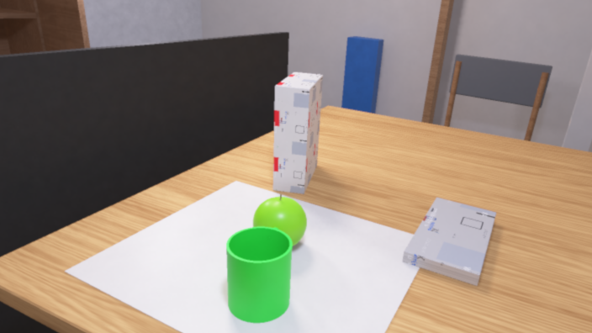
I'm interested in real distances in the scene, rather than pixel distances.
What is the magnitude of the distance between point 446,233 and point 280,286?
317mm

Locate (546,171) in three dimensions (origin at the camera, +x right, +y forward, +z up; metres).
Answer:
(0.623, 0.998, -0.012)

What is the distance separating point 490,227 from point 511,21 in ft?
7.10

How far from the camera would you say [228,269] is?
49.1 centimetres

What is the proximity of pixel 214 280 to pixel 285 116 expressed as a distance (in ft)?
1.10

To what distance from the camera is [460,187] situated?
888 mm

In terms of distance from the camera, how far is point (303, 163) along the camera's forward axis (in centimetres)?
80.2

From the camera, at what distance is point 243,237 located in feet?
1.73

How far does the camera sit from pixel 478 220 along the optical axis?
705mm

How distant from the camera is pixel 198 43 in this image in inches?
44.02

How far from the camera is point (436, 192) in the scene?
0.86 metres

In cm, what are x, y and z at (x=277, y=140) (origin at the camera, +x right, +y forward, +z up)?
(-3.4, 79.5, 5.0)

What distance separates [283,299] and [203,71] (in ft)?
2.67

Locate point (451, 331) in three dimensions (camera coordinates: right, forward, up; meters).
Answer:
(0.188, 0.489, -0.201)

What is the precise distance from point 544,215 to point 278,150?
0.53 metres

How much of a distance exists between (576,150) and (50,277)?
4.245 feet

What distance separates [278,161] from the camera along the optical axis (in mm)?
811

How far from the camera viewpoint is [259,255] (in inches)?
21.53
